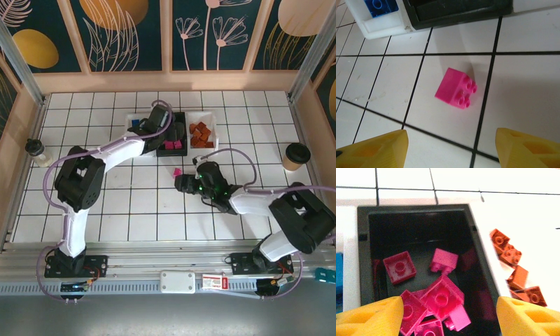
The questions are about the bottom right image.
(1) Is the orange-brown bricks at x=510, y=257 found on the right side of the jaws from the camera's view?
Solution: Yes.
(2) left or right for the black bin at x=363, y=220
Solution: Left.
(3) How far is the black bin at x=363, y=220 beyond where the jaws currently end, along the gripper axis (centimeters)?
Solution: Around 5.7 centimeters.
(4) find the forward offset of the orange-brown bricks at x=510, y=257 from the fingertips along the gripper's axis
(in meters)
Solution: Around 0.128 meters.
